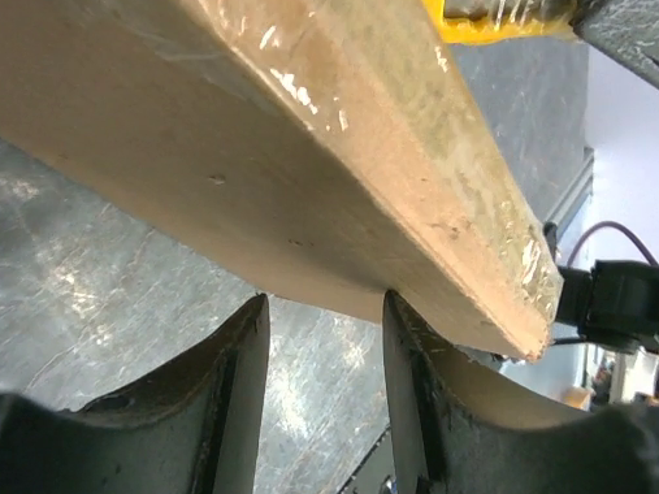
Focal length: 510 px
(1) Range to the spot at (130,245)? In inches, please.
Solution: 7.6 in
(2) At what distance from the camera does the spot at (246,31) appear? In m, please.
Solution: 0.056 m
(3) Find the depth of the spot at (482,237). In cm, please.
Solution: 11.8 cm
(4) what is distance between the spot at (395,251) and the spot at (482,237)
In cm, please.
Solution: 2.4 cm
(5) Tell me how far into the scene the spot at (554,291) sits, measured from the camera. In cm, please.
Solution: 17.2 cm
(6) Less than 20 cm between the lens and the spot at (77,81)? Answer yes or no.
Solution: yes
